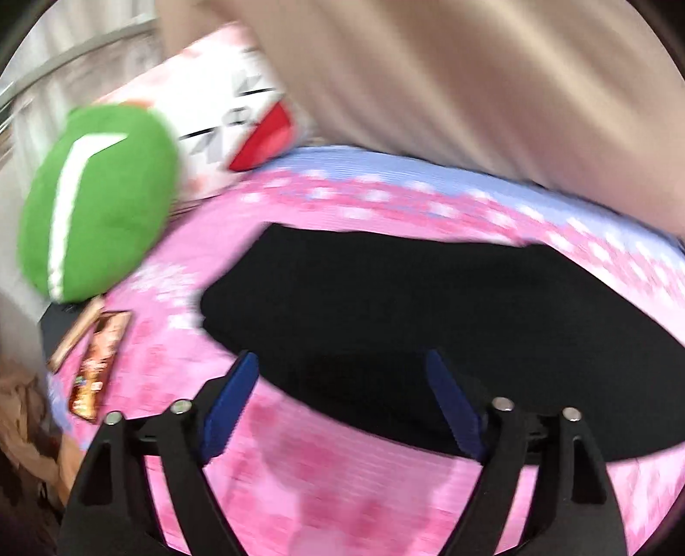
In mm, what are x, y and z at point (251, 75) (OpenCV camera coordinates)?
(-170, -383, 372)

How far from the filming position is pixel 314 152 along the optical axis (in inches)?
21.01

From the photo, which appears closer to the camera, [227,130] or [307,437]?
[307,437]

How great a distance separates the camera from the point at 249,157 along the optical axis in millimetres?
453

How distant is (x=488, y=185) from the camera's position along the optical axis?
0.396 m

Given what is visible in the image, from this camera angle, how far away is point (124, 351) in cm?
22.9

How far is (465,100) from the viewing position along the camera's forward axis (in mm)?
309

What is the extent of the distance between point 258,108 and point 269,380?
0.459 meters

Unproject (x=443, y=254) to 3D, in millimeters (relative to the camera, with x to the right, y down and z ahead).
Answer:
(102, -24, 255)

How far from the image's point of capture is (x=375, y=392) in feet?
0.617

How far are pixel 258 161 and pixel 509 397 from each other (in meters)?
0.546

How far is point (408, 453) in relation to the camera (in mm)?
158

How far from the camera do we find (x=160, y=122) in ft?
0.965

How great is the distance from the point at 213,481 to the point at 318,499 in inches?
3.33

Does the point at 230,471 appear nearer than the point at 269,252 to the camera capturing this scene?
Yes

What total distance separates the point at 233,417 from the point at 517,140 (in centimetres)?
47.7

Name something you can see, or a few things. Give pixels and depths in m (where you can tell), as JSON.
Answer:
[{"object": "green plush cushion", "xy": [100, 206]}, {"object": "black pants", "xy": [429, 309], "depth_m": 0.227}, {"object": "pink flowered bedspread", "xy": [342, 495], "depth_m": 0.140}]

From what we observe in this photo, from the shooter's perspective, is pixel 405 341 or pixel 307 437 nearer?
pixel 307 437
